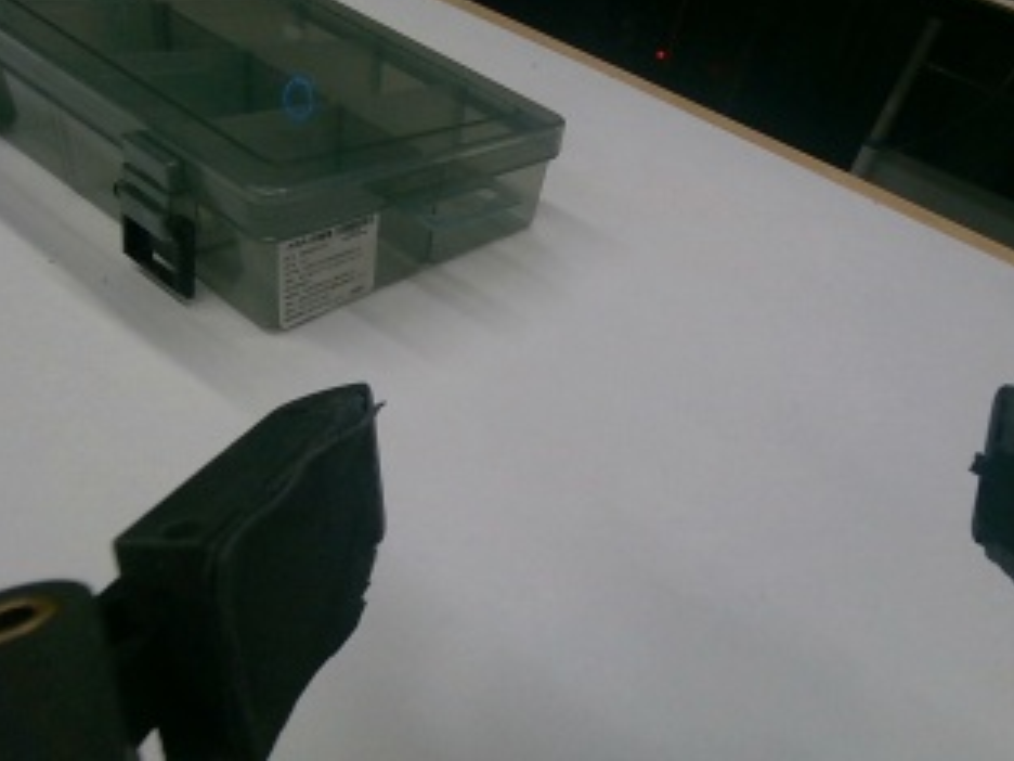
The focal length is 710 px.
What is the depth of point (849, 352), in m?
0.288
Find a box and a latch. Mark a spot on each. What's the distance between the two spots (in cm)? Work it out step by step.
Box: at (303, 160), depth ≈ 19.3 cm
Latch: at (160, 232), depth ≈ 19.0 cm
Difference in the image plane ≈ 4.3 cm
Depth difference = 19.3 − 19.0 = 0.3 cm
Total distance = √(difference in the image plane² + depth difference²) = √(4.3² + 0.3²) = 4.3 cm
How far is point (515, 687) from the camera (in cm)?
14.5
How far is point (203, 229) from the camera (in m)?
0.196
